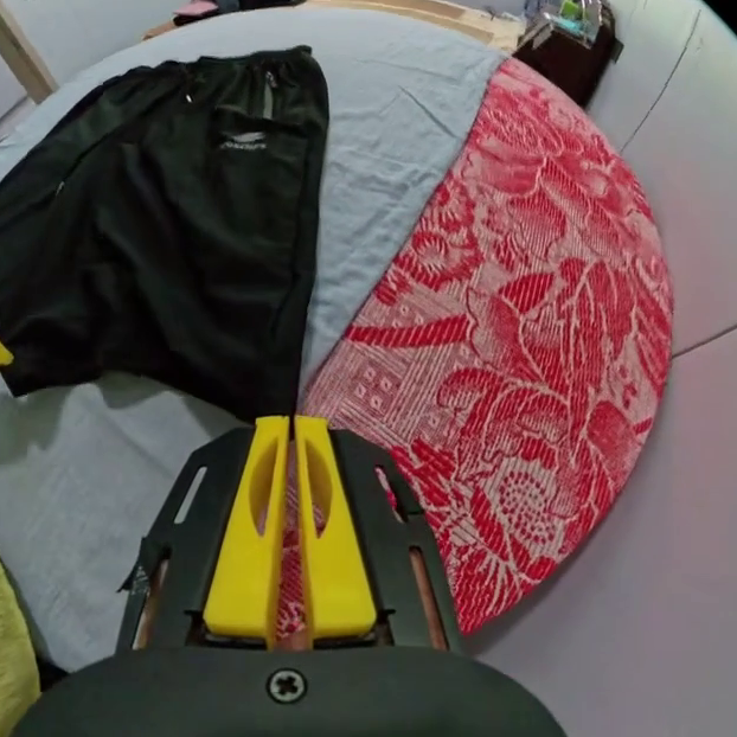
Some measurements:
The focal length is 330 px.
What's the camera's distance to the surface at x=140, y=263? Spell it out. Fourteen inches
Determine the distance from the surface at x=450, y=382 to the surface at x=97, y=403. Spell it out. Sixteen inches
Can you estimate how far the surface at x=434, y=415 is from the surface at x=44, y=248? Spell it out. Twenty-four inches
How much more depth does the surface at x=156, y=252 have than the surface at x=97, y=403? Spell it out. Two inches
